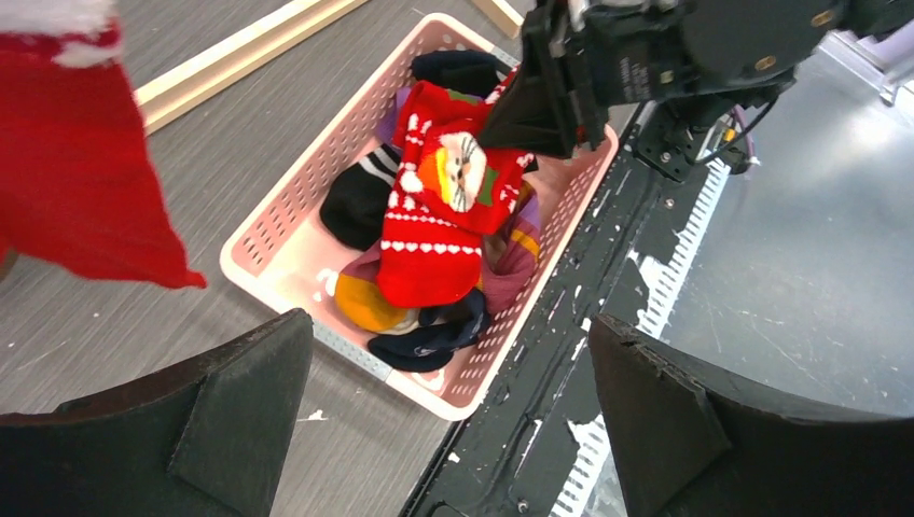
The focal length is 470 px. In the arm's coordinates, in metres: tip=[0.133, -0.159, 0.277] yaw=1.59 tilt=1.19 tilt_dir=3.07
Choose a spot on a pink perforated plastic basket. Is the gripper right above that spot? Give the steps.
Pink perforated plastic basket: at (284, 259)
Where the gripper would land: (391, 365)
Gap right in the image ≈ -0.088 m
Gap up in the image ≈ 0.094 m
Image right, in the arm's axes = (cos(yaw), sin(yaw)) = (cos(1.59), sin(1.59)) = (-0.019, 1.000)
Image up, in the arm's axes = (-sin(yaw), cos(yaw)) = (-1.000, -0.019)
Move = gap right × image right + gap up × image up = -0.088 × (-0.019, 1.000) + 0.094 × (-1.000, -0.019) = (-0.092, -0.090) m
Goal = tip + move = (0.133, -0.159) + (-0.092, -0.090) = (0.041, -0.249) m
Length of the move = √((-0.092)² + (-0.090)²) = 0.129 m
Lined up (within 0.02 m)? 0.129 ≥ 0.02, so no
